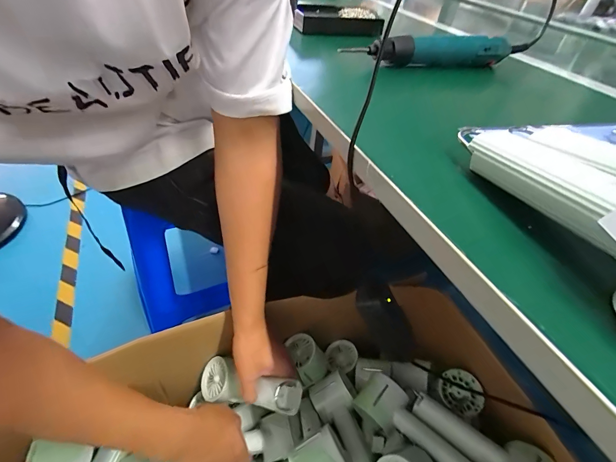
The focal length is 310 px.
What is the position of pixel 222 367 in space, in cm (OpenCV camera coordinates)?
(-13.1, 21.0, 48.0)

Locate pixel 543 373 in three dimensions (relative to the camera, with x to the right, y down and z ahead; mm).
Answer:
(105, 63, 139)

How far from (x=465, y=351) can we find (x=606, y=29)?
1016mm

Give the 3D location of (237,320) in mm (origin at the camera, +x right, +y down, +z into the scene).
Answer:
(-95, 121, 424)

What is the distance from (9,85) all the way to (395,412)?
534 mm

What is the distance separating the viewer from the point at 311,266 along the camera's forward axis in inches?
19.98

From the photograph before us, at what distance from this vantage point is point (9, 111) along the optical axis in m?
0.26

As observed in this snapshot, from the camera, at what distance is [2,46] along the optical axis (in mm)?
202

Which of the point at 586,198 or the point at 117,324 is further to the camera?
the point at 117,324

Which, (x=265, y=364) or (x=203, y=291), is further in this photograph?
(x=203, y=291)

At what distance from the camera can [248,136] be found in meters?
0.34

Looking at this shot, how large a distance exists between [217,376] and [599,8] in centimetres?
188.1

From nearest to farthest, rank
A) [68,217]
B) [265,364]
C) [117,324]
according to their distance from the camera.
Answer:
[265,364]
[117,324]
[68,217]

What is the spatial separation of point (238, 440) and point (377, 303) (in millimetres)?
268

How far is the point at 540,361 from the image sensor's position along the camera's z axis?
13.9cm

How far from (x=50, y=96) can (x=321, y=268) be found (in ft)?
1.25

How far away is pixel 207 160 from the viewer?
416 millimetres

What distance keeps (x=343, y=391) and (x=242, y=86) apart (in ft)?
1.46

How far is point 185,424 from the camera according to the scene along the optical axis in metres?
0.36

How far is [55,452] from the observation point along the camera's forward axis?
0.36m

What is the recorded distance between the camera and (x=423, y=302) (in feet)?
1.76

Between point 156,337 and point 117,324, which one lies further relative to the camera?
point 117,324

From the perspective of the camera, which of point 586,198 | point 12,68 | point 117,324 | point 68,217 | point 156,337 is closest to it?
point 586,198
